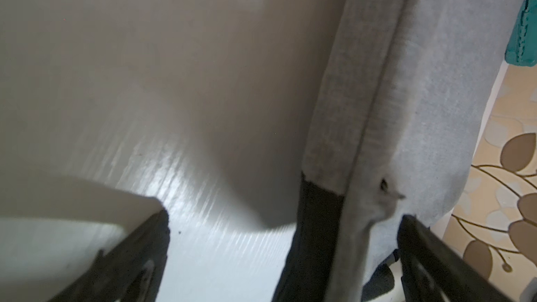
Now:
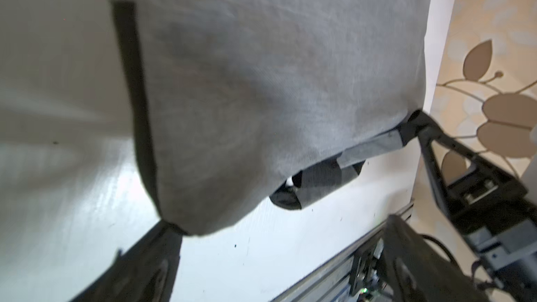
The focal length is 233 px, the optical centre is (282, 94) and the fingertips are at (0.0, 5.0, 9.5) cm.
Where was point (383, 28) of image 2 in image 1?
[456, 140]
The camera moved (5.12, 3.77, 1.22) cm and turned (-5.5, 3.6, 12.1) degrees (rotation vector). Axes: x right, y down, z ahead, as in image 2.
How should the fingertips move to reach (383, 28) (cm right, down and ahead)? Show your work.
Same point in image 1: (456, 140)
Lens distortion: small, but non-square pixels can throw off triangulation
Depth by eye ≈ 17.7 cm
Right of the camera ≈ 7.6 cm
Down from the camera ≈ -4.7 cm
From the fingertips = (right, down, depth) - fingertips = (7.6, -4.7, 17.7) - (0.0, 5.0, 9.5) = (7.6, -9.7, 8.2) cm
Between the fingers? no
